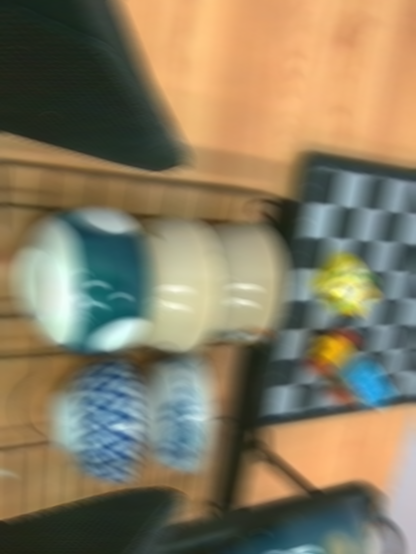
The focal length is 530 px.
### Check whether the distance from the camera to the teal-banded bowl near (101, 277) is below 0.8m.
yes

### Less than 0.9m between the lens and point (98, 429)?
yes

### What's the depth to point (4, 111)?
0.118m

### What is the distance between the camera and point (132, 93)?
0.109m

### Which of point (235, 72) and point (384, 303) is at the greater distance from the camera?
point (384, 303)

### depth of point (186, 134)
0.501m

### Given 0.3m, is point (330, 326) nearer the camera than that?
no

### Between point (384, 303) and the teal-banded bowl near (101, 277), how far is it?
0.409m

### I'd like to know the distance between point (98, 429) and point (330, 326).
0.317m

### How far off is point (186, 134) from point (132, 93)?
0.403m

